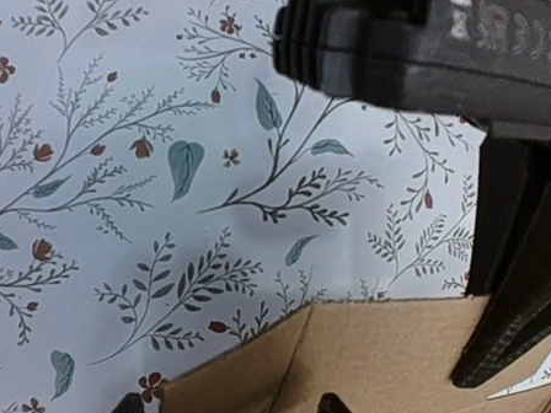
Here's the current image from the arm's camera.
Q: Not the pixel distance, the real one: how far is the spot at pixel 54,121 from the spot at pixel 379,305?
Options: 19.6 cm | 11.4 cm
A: 19.6 cm
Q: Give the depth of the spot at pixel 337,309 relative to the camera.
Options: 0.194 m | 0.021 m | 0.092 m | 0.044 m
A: 0.092 m
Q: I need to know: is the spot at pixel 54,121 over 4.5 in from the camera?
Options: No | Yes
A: Yes
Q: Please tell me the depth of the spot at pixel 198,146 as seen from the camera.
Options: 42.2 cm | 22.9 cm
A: 22.9 cm
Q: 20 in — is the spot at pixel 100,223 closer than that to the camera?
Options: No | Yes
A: Yes
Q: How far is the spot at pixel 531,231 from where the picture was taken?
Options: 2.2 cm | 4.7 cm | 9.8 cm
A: 9.8 cm
